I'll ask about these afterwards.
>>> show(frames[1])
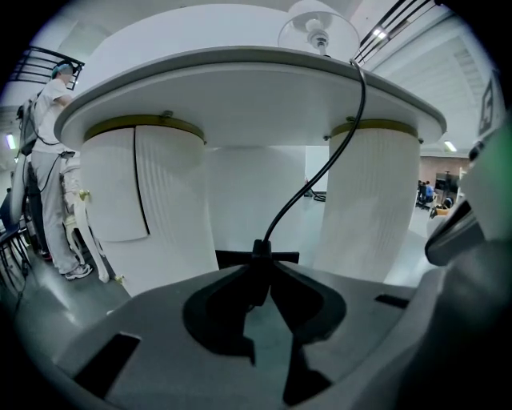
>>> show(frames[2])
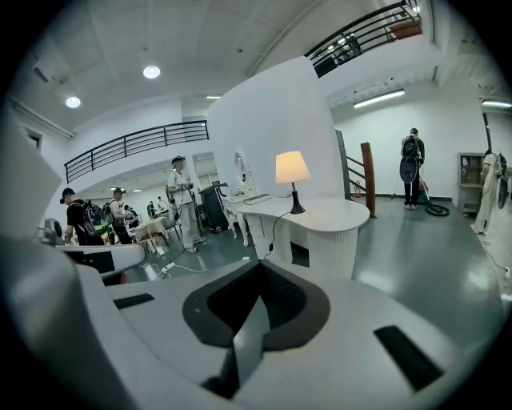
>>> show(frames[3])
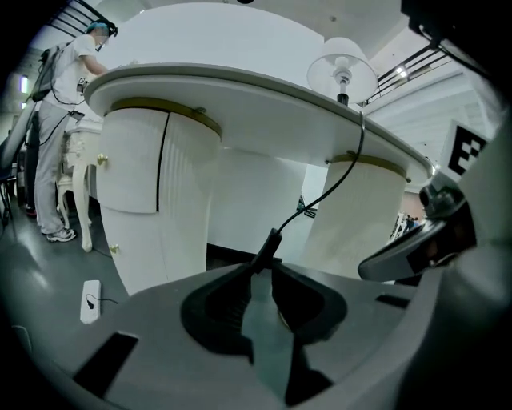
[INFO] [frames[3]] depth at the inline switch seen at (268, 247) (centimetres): 10.2
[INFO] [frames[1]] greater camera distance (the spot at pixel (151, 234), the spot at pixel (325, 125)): spot at pixel (325, 125)
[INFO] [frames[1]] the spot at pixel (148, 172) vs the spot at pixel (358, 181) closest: spot at pixel (148, 172)
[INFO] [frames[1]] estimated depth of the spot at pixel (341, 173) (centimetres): 28.2
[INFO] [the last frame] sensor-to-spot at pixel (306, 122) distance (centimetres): 21.1
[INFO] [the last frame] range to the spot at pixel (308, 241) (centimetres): 44.1
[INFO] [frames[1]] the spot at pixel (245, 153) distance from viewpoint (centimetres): 60.2
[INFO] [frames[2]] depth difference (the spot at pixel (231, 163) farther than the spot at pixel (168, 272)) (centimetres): 113.7
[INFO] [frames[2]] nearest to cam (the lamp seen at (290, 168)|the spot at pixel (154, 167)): lamp seen at (290, 168)
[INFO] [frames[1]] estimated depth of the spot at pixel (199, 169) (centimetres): 32.1
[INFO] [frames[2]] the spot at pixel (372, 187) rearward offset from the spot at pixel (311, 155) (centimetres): 63.9
